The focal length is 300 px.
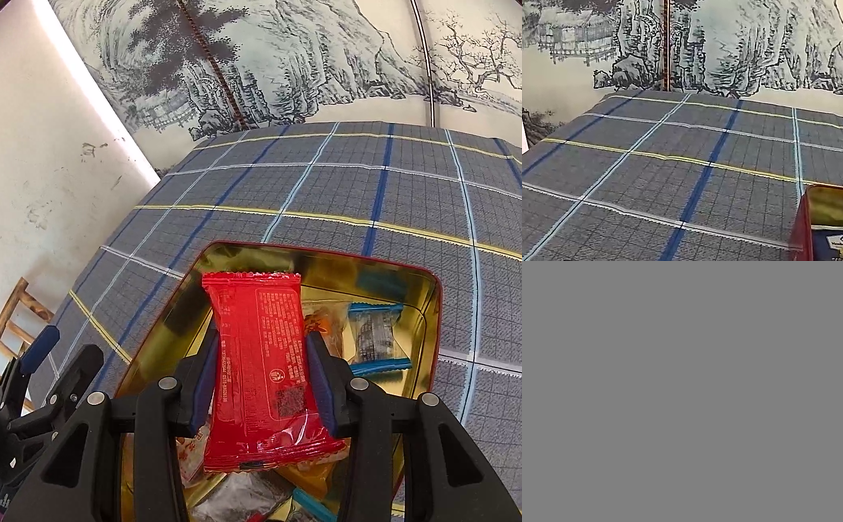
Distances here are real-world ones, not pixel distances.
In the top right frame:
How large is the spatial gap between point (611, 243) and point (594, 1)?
0.644 metres

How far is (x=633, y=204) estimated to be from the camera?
27.5 cm

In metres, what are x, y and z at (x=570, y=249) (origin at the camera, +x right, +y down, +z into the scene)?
(-0.091, 0.092, 0.217)

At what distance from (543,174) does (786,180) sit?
281mm

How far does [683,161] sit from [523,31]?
2.300 ft

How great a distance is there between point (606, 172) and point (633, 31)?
1.551 feet

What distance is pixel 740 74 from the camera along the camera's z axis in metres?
0.691

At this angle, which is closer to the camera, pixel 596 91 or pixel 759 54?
pixel 759 54

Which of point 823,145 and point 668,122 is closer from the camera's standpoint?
point 823,145

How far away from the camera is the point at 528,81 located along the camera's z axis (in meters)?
0.824

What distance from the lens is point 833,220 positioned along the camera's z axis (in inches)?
8.83

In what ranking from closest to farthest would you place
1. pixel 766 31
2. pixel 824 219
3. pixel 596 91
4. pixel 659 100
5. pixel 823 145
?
1. pixel 824 219
2. pixel 823 145
3. pixel 659 100
4. pixel 766 31
5. pixel 596 91

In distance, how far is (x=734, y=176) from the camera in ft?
1.060

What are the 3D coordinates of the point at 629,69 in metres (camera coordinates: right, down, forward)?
(-0.134, -0.156, 0.744)

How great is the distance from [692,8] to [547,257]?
59.9 centimetres

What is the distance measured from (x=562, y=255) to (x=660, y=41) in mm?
581

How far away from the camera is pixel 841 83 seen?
635 millimetres

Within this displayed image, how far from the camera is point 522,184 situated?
0.304 metres

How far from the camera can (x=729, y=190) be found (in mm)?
300

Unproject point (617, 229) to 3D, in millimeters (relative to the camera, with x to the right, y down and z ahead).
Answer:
(-56, 83, 242)

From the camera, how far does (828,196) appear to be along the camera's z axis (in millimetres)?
216

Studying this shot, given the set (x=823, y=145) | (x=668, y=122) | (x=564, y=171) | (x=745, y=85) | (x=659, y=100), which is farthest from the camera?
(x=745, y=85)

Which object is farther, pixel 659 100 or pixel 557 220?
pixel 659 100
